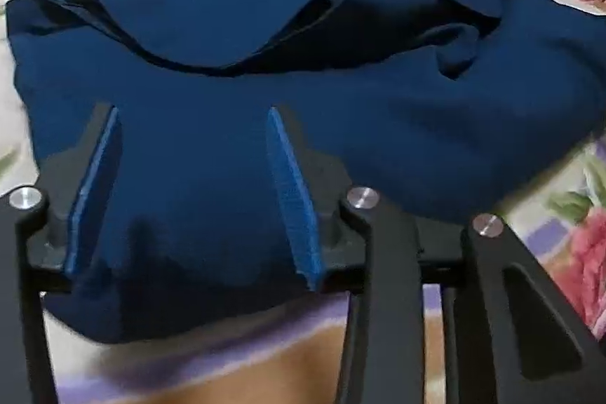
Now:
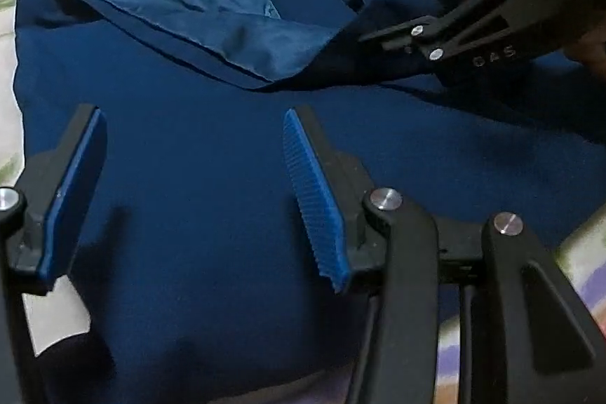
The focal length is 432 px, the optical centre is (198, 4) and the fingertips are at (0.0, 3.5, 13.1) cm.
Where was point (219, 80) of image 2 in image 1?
[193, 69]
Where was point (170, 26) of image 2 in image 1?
[151, 31]
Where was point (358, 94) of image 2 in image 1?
[317, 79]
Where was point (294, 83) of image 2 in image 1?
[258, 67]
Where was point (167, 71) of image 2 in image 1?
[150, 67]
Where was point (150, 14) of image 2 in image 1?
[133, 22]
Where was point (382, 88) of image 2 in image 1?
[339, 72]
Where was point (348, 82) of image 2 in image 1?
[307, 68]
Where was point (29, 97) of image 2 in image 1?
[32, 87]
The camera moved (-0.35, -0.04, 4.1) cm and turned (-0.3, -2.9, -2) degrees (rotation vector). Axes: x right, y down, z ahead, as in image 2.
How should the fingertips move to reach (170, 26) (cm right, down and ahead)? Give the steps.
Match in image 1: (151, 31)
Lens distortion: small
Corrected for the turn = (151, 31) rotated by (0.3, 2.9, 2) degrees = (172, 27)
Shift in x = 172 - 170 = 2 px, too small to triangulate
Depth by eye ≈ 28.1 cm
Right of the camera = (x - centre x) * depth / focal length = (170 - 198) * 28.1 / 432 = -1.8 cm
Down from the camera = (y - centre y) * depth / focal length = (26 - 4) * 28.1 / 432 = 1.4 cm
From the fingertips = (right, down, depth) - fingertips = (-1.8, 1.4, 28.1) - (0.0, 3.5, 13.1) = (-1.8, -2.1, 15.0) cm
Would closing now pinch that exact spot? no
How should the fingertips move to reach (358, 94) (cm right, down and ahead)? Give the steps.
Match in image 1: (317, 79)
Lens distortion: too large to triangulate
Depth by eye ≈ 21.4 cm
Right of the camera ≈ 8.5 cm
Down from the camera ≈ 4.8 cm
From the fingertips = (right, down, depth) - fingertips = (8.5, 4.8, 21.4) - (0.0, 3.5, 13.1) = (8.5, 1.3, 8.3) cm
Would closing now pinch that exact spot? no
